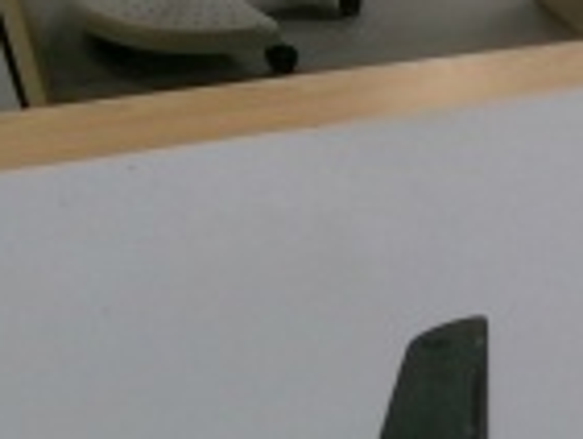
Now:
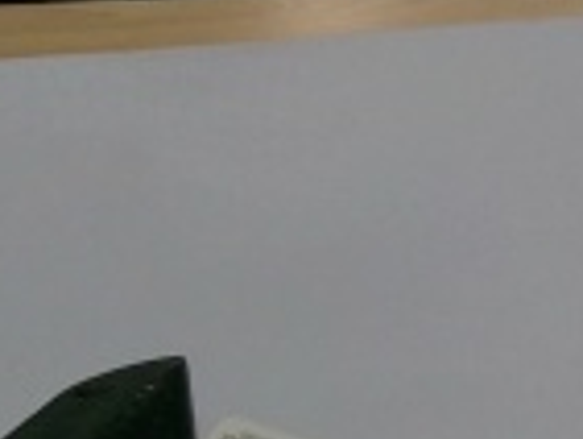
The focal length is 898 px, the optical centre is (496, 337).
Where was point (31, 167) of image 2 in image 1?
[248, 240]
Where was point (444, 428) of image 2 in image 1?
out of view
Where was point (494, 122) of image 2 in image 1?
out of view
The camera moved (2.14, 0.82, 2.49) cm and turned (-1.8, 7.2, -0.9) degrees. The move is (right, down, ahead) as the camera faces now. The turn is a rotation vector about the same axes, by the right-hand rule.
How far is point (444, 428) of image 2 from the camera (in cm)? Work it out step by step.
Match in image 1: out of view, so can't triangulate
Depth ≈ 24.4 cm
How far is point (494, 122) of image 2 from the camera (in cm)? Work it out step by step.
Match in image 1: out of view, so can't triangulate
Depth ≈ 37.8 cm
